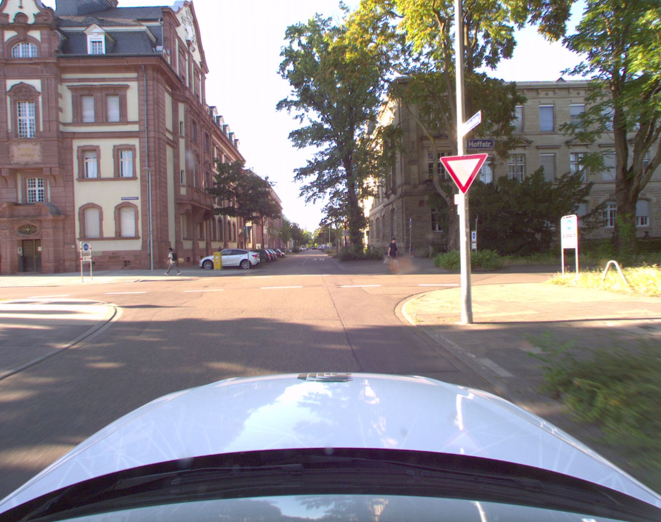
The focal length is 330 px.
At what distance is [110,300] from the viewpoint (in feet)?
34.8

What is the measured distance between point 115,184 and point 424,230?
26245 millimetres

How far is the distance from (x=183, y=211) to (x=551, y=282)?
25894mm

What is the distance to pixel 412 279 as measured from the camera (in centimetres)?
1436

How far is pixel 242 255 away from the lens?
25479 millimetres

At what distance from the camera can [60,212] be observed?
23178 mm

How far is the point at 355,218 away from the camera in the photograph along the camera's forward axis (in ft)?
99.0

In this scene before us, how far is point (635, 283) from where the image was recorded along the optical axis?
9.67 m

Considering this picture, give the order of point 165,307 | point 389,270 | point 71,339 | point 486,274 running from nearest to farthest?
point 71,339 < point 165,307 < point 486,274 < point 389,270

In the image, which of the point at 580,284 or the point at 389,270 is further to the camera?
the point at 389,270

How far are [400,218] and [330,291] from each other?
915 inches

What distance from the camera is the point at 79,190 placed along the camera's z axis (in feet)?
76.4

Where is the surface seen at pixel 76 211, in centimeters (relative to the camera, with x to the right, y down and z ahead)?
(-1862, -356, 2335)

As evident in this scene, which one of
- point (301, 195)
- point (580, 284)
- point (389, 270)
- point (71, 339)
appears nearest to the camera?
point (71, 339)

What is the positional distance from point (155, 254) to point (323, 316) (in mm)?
20549

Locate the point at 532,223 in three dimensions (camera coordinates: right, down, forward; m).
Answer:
(14.06, -2.61, 23.42)

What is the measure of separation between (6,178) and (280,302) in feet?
87.6

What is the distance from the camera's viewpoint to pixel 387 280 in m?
14.2

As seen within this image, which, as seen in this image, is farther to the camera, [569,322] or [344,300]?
[344,300]

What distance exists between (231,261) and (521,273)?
19.2 m

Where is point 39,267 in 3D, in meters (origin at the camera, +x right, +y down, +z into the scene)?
(-21.04, 0.44, 23.19)

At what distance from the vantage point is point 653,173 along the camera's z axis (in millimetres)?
19596

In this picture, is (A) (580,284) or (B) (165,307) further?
(A) (580,284)
